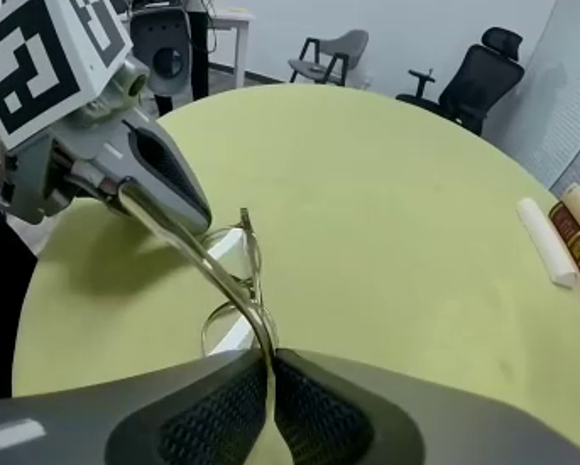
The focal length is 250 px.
Query: Of the spot at pixel (180, 198) and the spot at pixel (469, 276), which sits deeper in the scene?
Result: spot at pixel (469, 276)
Query: Of the spot at pixel (65, 293) and the spot at pixel (443, 92), which sits deeper in the scene?
Result: spot at pixel (443, 92)
Query: Of the spot at pixel (190, 337) and the spot at pixel (217, 132), which sits deeper in the scene?
Result: spot at pixel (217, 132)
Query: Could you estimate how far the spot at pixel (208, 298) is from the camera in inches? Number only.
Result: 7.3
Query: How far would I have to move to get from the spot at pixel (217, 132) to the spot at pixel (65, 293) in a straight line in inches? Number only.
Result: 11.0
